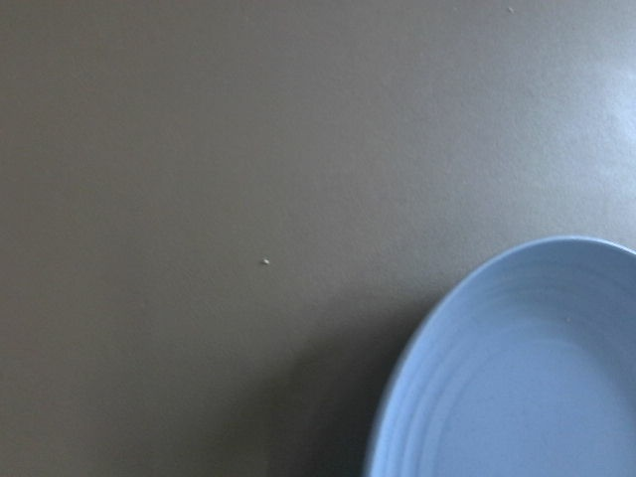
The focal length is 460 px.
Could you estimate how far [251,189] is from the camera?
184 millimetres

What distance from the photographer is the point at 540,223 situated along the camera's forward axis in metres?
0.239

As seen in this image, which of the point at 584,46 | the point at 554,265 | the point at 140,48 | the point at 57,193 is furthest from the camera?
the point at 584,46

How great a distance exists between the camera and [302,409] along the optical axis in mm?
174

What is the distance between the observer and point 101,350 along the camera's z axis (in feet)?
0.503

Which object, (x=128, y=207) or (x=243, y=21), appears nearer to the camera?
(x=128, y=207)

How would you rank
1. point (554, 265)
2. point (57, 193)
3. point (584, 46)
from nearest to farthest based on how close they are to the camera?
point (57, 193) < point (554, 265) < point (584, 46)

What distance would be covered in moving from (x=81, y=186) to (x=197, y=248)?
0.045 metres

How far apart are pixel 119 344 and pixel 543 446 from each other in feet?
0.622

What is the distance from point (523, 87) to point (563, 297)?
0.379 ft

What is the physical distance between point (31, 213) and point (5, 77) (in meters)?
0.049

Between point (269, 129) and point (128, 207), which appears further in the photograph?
point (269, 129)

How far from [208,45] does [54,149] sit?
7.3 cm

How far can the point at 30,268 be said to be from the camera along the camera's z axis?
0.150 m

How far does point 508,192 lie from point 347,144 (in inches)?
3.57

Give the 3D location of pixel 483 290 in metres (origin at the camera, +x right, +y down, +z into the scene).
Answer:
(0.075, 0.022, 0.209)

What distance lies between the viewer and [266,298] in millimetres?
178

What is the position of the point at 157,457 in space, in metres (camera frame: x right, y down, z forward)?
(-0.053, 0.072, 0.153)

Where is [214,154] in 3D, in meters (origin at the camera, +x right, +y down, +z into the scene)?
(-0.041, -0.034, 0.181)

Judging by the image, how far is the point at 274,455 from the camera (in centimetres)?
16.7

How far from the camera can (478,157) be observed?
233 mm

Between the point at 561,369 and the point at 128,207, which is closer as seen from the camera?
the point at 128,207

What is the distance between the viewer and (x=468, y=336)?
8.10 inches
